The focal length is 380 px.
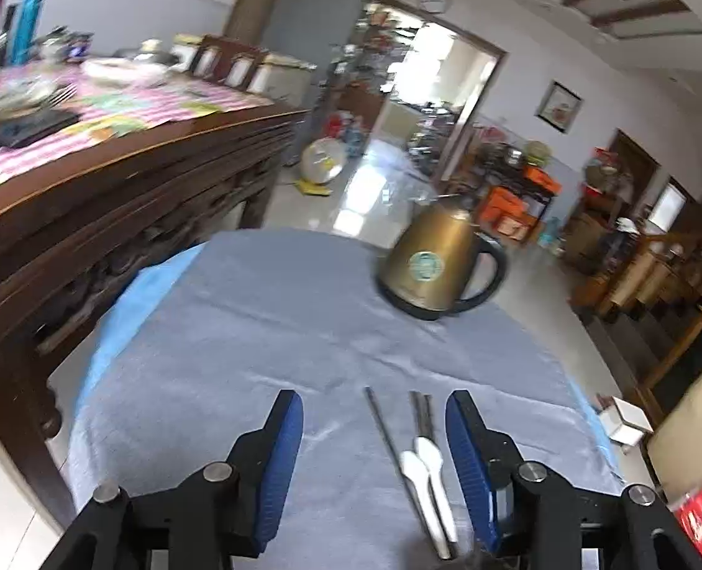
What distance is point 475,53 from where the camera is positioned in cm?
381.4

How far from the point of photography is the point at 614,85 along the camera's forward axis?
11.310 ft

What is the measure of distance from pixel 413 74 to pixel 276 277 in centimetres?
449.7

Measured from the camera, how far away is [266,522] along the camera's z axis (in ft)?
0.225

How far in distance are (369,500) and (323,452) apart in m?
0.068

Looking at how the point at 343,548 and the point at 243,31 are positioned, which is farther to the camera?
the point at 243,31

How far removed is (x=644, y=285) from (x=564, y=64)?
279.8cm

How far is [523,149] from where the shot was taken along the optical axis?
13.231 feet

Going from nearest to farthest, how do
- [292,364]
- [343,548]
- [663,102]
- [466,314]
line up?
[343,548] → [292,364] → [466,314] → [663,102]

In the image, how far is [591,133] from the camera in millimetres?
3845

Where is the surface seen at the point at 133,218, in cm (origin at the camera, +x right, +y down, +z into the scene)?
(-26.8, -8.4, 41.1)

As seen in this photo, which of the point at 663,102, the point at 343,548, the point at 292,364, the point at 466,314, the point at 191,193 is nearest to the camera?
the point at 343,548

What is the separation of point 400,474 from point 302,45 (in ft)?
9.430

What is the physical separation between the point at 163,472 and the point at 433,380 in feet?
1.264

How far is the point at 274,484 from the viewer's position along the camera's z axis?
80 mm

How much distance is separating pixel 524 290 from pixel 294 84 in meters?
2.272

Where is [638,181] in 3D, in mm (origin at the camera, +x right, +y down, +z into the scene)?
(3885, -1479, 3990)

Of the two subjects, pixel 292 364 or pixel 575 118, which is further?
pixel 575 118

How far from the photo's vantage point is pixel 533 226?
4.019 meters

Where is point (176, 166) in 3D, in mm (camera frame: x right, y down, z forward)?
(-232, -158, 452)

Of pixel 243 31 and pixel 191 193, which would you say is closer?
pixel 191 193

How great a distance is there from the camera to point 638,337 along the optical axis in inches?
93.45

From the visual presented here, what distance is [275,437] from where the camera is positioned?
0.289ft
